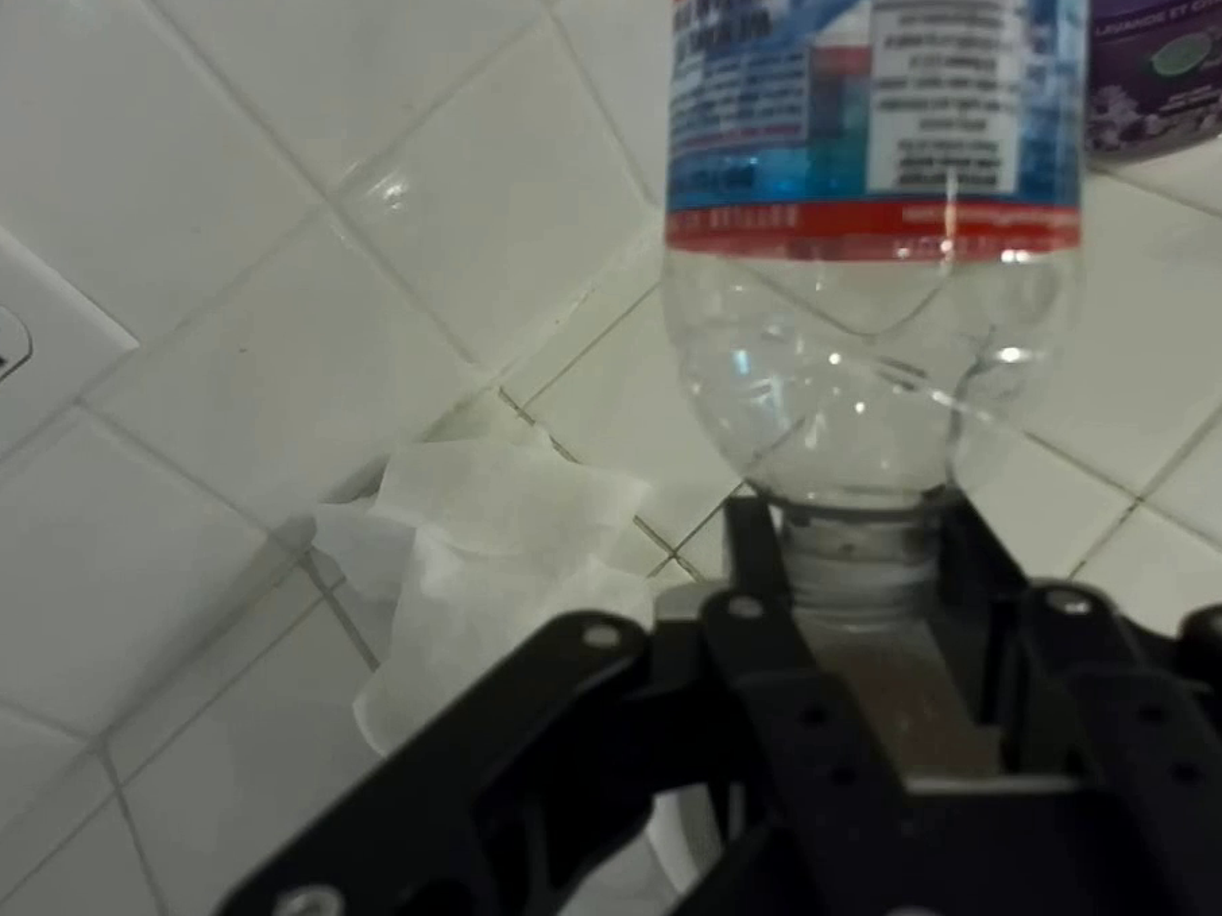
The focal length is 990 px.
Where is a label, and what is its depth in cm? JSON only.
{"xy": [877, 74], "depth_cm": 12.7}
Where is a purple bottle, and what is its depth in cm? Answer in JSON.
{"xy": [1201, 7], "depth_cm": 32.5}
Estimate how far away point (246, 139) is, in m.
0.322
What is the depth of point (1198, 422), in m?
0.311
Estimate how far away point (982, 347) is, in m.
0.140
